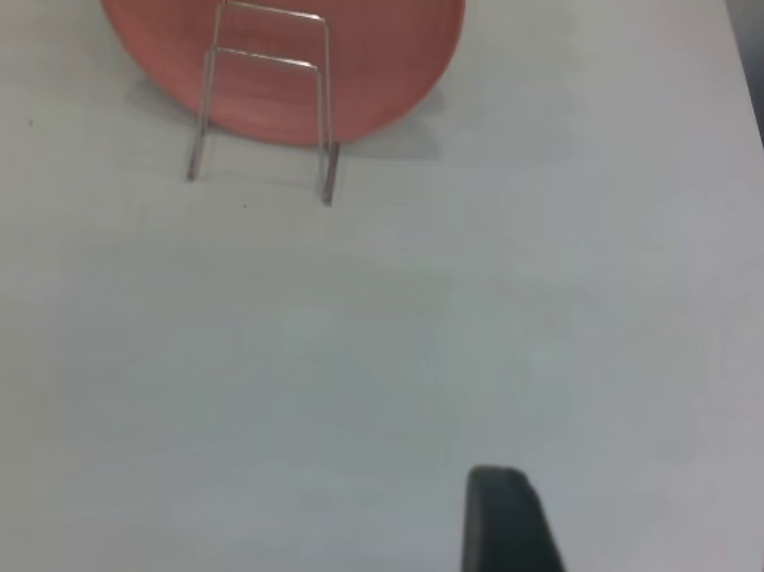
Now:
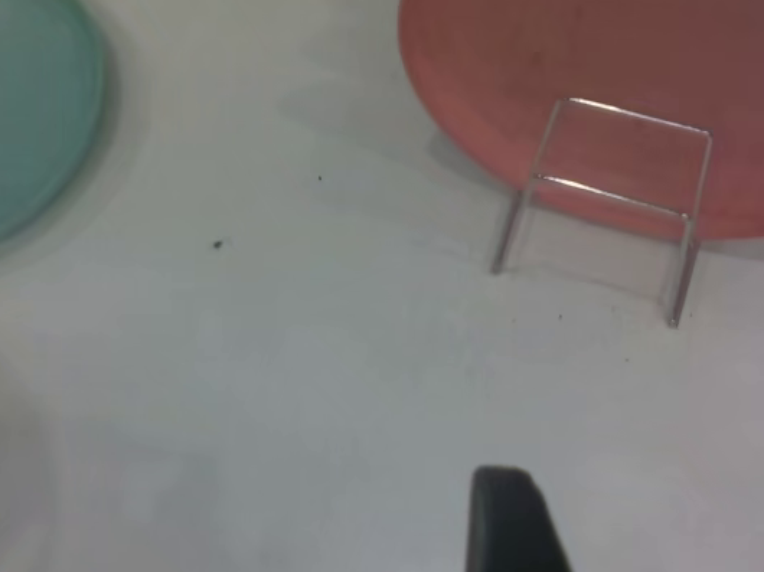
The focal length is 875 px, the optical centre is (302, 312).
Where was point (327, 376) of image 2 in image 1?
[54, 268]
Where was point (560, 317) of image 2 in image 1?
[244, 207]
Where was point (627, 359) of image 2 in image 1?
[298, 230]
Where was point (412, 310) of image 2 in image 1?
[125, 212]
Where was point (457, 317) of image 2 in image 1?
[163, 214]
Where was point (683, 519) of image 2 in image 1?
[352, 332]
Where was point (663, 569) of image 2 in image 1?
[343, 368]
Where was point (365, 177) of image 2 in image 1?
[73, 119]
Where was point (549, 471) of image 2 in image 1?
[250, 314]
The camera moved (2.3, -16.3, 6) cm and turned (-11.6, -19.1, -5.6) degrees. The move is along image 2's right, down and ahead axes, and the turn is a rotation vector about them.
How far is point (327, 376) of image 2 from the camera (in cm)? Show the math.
In image 1: (54, 268)
Lens distortion: small
With the camera's turn undone = (54, 268) rotated by (11.6, 19.1, 5.6) degrees = (364, 80)
Parallax in y = 80 - 376 = -296 px
Pixels from centre = 80 - 312 = -232 px
Depth = (focal length * move down - pixels from centre * move ahead) / parallax = (875 * (-16.3) - (-232) * 6) / (-296) = (-14262.5 - (-1392)) / (-296) = -12870.5 / (-296) = 43.5 cm
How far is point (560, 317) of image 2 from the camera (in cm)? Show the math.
In image 1: (244, 207)
Lens distortion: small
With the camera's turn undone = (244, 207) rotated by (11.6, 19.1, 5.6) degrees = (568, 21)
Parallax in y = 21 - 317 = -296 px
Pixels from centre = 21 - 312 = -291 px
Depth = (focal length * move down - pixels from centre * move ahead) / parallax = (875 * (-16.3) - (-291) * 6) / (-296) = (-14262.5 - (-1746)) / (-296) = -12516.5 / (-296) = 42.3 cm
